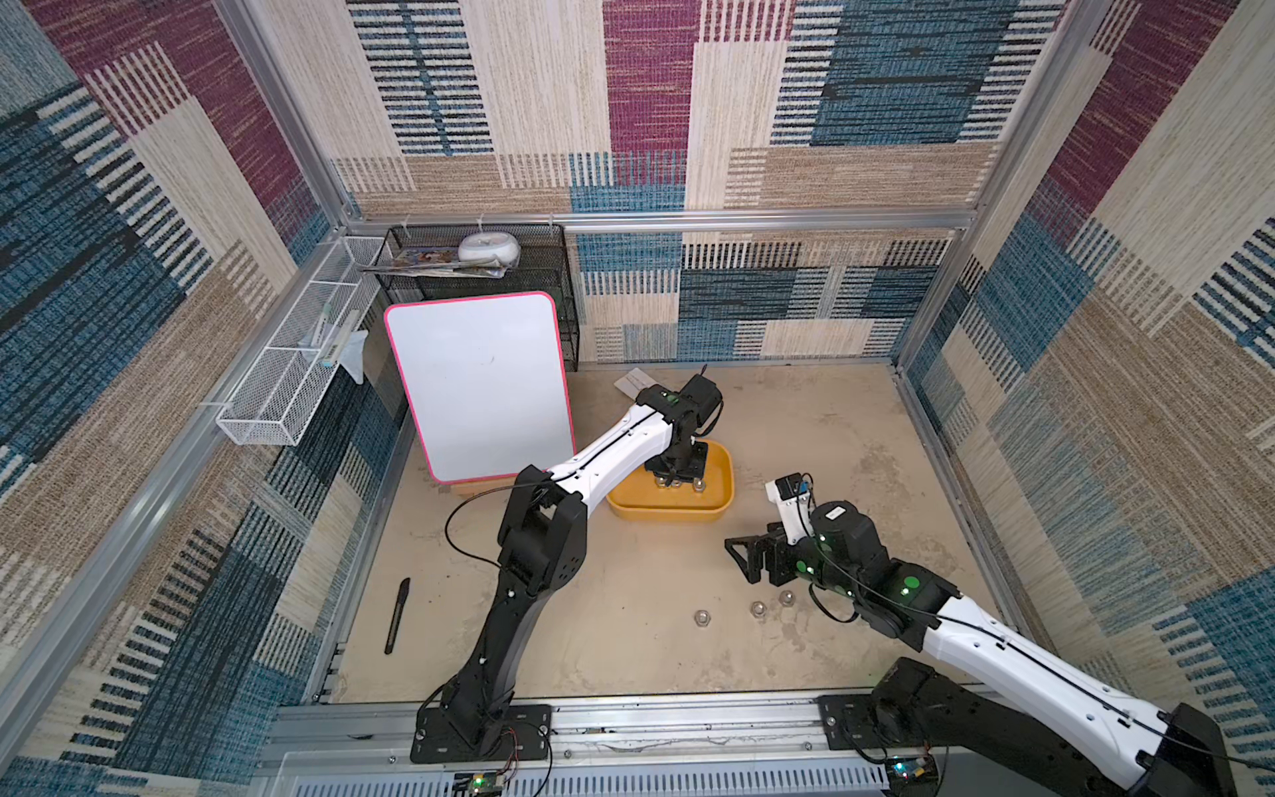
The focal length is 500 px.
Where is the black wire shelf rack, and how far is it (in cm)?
(544, 247), 97.1 cm
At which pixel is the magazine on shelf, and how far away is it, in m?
(427, 260), 0.934 m
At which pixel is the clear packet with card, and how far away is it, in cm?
(631, 384), 118.0 cm
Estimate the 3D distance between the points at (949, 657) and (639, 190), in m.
0.844
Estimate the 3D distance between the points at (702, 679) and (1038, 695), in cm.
46.0
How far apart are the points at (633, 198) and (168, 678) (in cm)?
96.4
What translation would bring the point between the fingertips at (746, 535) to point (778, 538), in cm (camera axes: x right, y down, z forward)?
2.3, -2.1, -10.1
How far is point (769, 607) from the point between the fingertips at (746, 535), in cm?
17.0
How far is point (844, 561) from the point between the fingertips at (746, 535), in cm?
20.6
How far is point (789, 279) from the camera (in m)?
1.097
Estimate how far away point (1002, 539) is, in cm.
94.5
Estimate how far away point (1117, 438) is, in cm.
70.7
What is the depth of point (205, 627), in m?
0.652
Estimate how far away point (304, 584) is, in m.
0.837
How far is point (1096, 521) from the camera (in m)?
0.743
